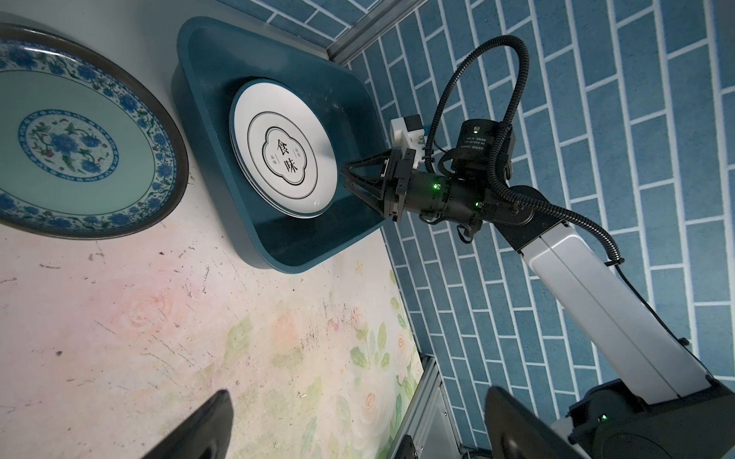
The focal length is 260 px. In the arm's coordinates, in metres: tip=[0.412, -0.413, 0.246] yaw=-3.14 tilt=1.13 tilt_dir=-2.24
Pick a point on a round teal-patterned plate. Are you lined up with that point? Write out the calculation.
Round teal-patterned plate: pixel (95, 163)
Spot straight below the gripper: (144, 369)
Offset right in the picture: about -0.068 m
Offset up in the picture: about 0.155 m
Picture right, in the arm's axes = (cos(yaw), sin(yaw)) = (cos(-3.14), sin(-3.14)) = (-1.000, -0.002)
Picture up, in the arm's axes = (-sin(yaw), cos(yaw)) = (0.002, -1.000)
Move = offset right * picture right + offset up * picture up = -0.068 * (-1.000, -0.002) + 0.155 * (0.002, -1.000) = (0.068, -0.155) m
Target = tip + move = (0.412, -0.413) + (0.068, -0.155) = (0.480, -0.568) m
Length of the move = sqrt(0.068^2 + (-0.155)^2) = 0.169 m
Lined up (within 0.02 m)? 0.169 >= 0.02, so no
